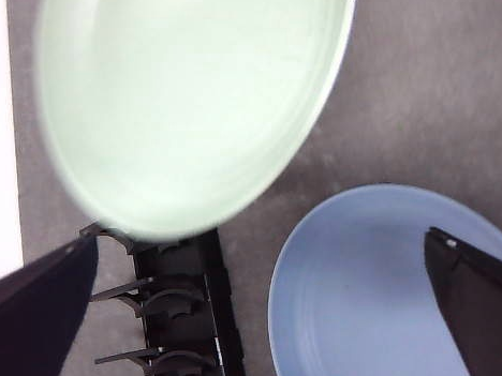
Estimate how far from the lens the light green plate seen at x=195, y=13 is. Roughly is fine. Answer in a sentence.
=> The image puts the light green plate seen at x=195, y=13 at a depth of 10 inches.
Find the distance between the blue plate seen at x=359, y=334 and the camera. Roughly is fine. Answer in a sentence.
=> In this image, the depth of the blue plate seen at x=359, y=334 is roughly 13 inches.
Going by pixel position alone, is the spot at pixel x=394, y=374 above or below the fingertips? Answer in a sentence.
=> The spot at pixel x=394, y=374 appears below the fingertips in the picture.
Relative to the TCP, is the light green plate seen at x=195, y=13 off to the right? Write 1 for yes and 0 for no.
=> 0
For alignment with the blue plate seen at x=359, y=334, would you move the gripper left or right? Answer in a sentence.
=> The lateral correction needed for the blue plate seen at x=359, y=334 is to the right.
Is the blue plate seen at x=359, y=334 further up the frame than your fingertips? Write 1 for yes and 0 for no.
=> 0.
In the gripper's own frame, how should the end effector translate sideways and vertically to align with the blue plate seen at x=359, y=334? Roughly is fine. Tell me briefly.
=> Go 3 inches to the right and 7 inches down.
